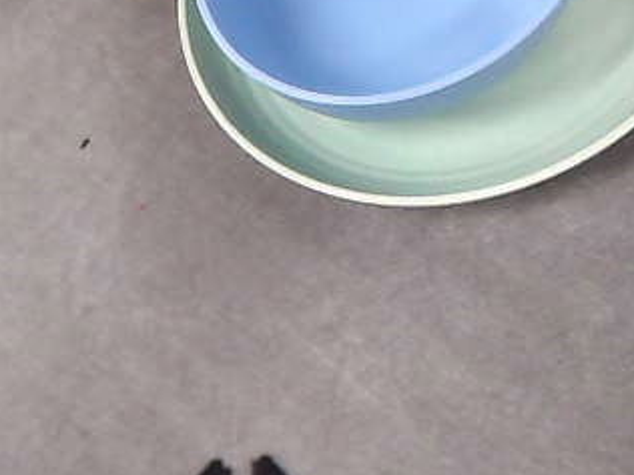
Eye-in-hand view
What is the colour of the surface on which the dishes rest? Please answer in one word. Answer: Grey
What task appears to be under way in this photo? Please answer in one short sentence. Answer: The gripper appears to be handling or stacking dishes.
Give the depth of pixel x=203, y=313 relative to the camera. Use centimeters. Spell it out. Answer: thirty-four centimetres
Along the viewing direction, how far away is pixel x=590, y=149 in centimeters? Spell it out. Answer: thirty centimetres
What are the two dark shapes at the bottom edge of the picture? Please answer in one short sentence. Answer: They appear to be the tips of the gripper's fingers.
